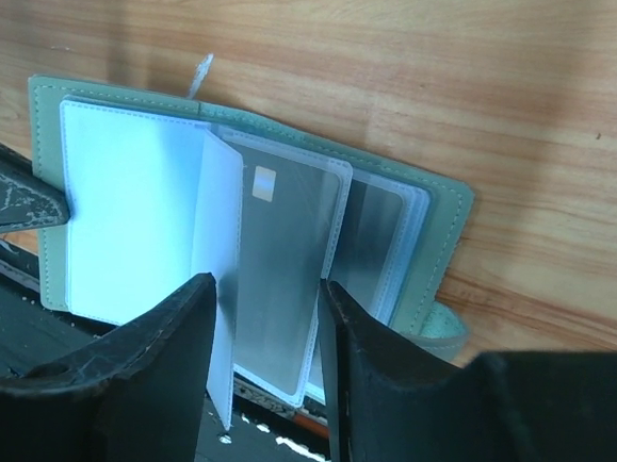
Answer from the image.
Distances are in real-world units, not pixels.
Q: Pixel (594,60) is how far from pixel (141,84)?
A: 15.9 cm.
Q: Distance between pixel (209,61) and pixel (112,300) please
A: 10.7 cm.
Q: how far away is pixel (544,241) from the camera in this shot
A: 13.7 cm.
